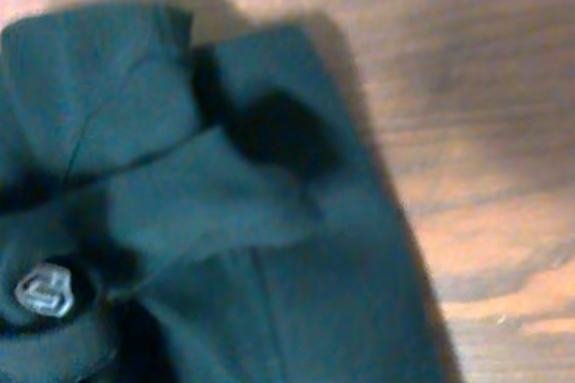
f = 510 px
For the logo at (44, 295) to come early in a sideways sweep across the picture, which side should the sweep start on, left or right? -> left
A person stands in front of the camera, facing it. Which of their hands, right or left, is farther from the logo? -> left
